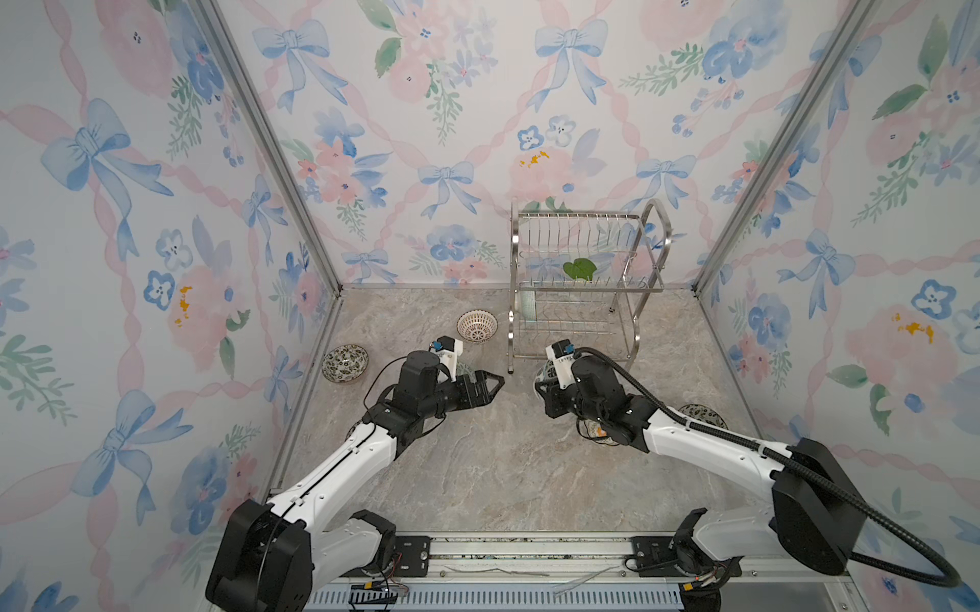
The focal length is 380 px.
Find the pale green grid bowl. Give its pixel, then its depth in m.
(527, 301), 1.030 m
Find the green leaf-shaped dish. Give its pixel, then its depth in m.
(581, 269), 0.880 m
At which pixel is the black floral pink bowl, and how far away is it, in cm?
(346, 361), 102.6 cm
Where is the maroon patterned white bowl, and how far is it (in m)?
(478, 326), 1.104 m
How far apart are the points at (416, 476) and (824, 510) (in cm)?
70.8
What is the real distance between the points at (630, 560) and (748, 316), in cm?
71.1
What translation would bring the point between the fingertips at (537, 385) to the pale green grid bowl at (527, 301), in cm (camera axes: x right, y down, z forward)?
-0.9, -19.8, 18.4
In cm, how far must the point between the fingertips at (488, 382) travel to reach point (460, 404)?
10.5
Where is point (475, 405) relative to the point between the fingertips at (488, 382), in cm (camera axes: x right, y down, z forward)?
-2.1, 2.7, -9.9
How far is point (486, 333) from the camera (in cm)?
109.4
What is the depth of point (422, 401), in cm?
66.7
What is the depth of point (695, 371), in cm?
103.4
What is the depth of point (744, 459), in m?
0.477
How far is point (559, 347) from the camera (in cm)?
74.2
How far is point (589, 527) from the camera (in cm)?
79.3
